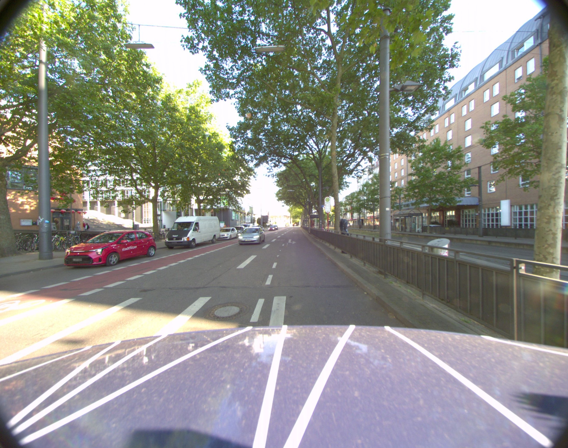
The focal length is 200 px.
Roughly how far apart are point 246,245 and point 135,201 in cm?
1906

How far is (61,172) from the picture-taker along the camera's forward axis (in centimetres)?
1226

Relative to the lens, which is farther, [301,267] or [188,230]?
[188,230]

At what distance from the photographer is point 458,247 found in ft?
44.6

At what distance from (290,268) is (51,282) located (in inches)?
312

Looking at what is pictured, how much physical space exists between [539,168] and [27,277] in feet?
91.8

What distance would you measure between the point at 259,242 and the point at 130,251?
8688 millimetres

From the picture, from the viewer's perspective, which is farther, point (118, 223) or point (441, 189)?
point (118, 223)

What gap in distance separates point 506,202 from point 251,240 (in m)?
34.9

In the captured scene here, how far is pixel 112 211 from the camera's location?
61.9m

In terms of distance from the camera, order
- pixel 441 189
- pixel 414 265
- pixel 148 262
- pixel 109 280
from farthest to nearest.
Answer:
1. pixel 441 189
2. pixel 148 262
3. pixel 109 280
4. pixel 414 265

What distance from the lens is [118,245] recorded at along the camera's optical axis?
8698 millimetres

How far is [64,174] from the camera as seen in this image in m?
12.5

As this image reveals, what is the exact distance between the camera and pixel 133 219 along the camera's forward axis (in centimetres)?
6048

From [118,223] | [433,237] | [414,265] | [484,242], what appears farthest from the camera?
[118,223]

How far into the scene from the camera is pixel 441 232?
22.8 m

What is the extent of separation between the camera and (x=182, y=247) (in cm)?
1404

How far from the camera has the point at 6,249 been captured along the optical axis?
34.3 feet

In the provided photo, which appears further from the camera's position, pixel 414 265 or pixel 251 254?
pixel 251 254

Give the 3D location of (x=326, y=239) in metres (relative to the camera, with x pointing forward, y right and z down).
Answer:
(12.96, 2.67, 0.84)

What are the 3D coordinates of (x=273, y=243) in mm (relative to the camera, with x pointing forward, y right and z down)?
(17625, -997, 1547)

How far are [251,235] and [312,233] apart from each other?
990 cm

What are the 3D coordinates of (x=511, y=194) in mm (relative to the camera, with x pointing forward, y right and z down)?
(26637, 30263, -4211)
